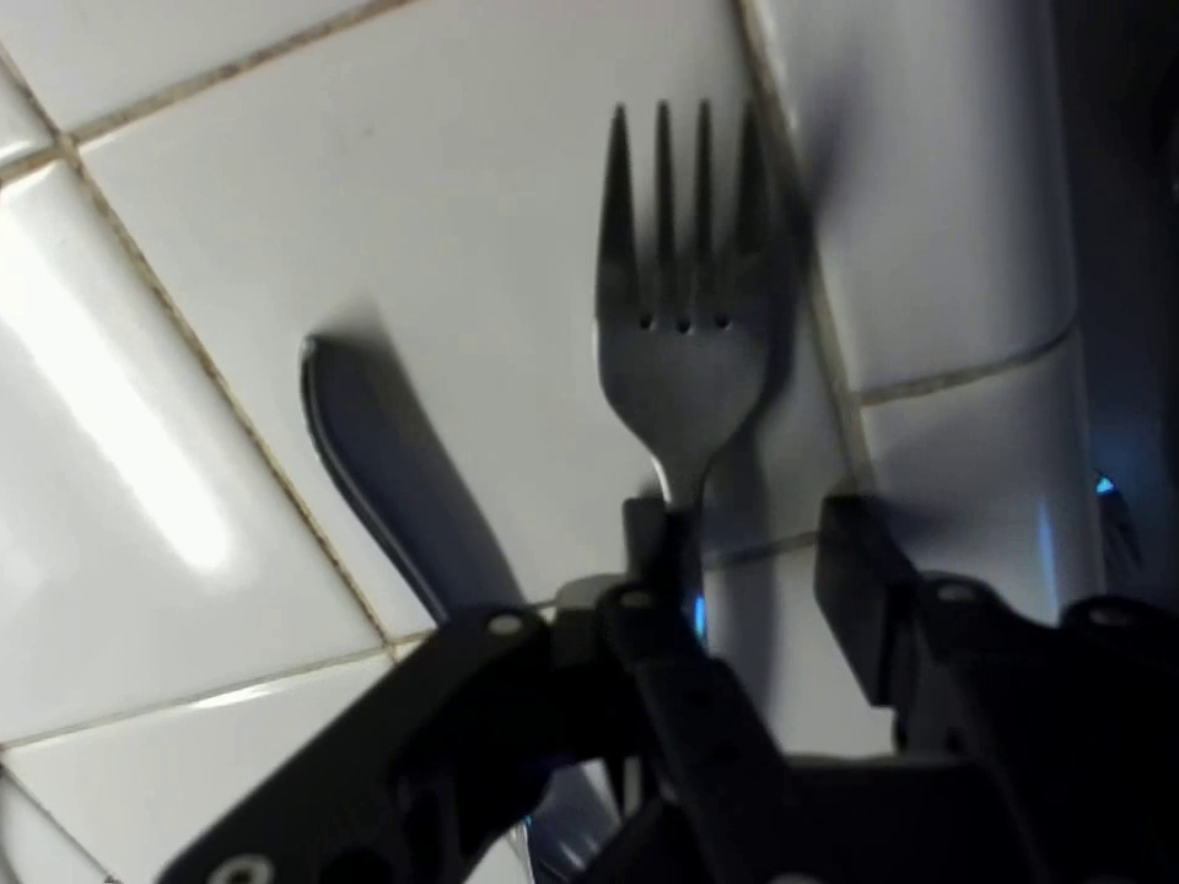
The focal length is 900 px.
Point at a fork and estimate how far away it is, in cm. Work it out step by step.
Pixel: (682, 305)
Endpoints: (597, 352), (768, 352)
Span in the image = 768 - 597 = 171 px
Physical span: about 2.8 cm
Depth = focal length * physical span / span in the image = 900 * 2.8 / 171 = 14.7 cm
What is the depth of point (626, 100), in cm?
13.2
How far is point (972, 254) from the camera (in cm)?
14.1
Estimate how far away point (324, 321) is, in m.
0.153
